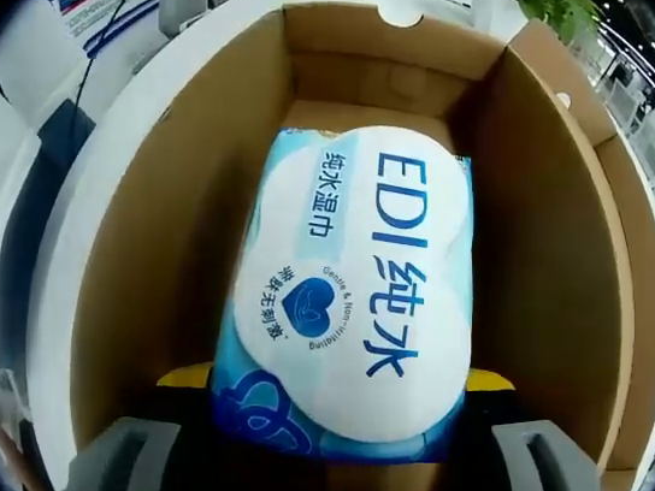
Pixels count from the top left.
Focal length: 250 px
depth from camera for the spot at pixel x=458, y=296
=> It's roughly 2.8 inches from the lens.
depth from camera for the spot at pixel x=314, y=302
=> It's roughly 2.7 inches from the lens.
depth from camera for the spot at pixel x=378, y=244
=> It's roughly 2.9 inches from the lens.
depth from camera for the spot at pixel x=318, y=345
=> It's roughly 2.5 inches from the lens.
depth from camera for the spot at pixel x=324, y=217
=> It's roughly 3.1 inches from the lens.
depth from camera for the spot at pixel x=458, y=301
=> It's roughly 2.7 inches from the lens.
